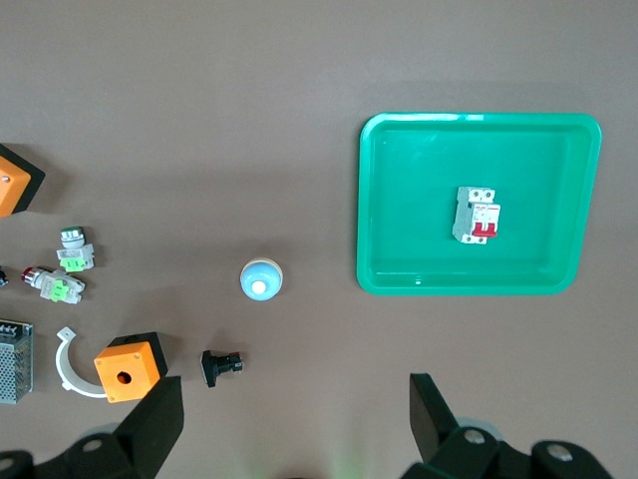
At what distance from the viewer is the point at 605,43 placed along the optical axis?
519 mm

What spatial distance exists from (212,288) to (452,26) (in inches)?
20.13

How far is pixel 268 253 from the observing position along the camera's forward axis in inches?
23.45

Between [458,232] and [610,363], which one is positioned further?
[610,363]

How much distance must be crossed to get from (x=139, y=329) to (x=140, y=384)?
0.296 feet

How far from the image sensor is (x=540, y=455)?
9.5 centimetres

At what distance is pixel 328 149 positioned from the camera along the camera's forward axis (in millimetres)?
554

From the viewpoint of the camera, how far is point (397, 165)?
0.561 m

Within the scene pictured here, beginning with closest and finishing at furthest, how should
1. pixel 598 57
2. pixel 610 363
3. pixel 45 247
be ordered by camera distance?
pixel 598 57
pixel 45 247
pixel 610 363

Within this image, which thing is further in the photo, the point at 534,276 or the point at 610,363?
the point at 610,363

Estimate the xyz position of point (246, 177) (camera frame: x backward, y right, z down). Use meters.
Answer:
(-0.563, -0.109, -0.093)

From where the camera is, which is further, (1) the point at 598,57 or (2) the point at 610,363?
(2) the point at 610,363

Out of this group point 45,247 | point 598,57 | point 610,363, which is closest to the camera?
point 598,57

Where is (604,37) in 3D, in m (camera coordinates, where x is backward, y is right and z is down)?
(-0.518, 0.383, -0.275)

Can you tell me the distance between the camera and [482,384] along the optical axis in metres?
0.663

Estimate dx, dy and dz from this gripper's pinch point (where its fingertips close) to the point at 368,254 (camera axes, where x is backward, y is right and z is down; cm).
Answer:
(-40.9, 8.1, -3.9)

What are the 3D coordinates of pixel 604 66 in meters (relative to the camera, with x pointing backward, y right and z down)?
(-0.527, 0.391, -0.241)

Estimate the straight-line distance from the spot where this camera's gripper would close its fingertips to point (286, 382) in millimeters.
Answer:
529

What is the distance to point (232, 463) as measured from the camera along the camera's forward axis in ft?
2.309

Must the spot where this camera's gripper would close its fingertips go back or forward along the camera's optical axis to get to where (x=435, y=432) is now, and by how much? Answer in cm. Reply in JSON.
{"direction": "back", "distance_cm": 5.0}

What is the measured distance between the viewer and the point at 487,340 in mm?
640

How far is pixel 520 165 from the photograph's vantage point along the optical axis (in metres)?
0.562

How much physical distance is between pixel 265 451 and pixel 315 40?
0.683 metres

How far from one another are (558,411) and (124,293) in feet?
2.532

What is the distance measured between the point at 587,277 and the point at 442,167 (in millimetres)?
305

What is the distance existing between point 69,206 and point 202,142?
227 mm

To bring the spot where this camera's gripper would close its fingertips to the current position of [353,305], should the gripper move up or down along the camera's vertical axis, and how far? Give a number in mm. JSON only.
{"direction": "down", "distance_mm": 44}
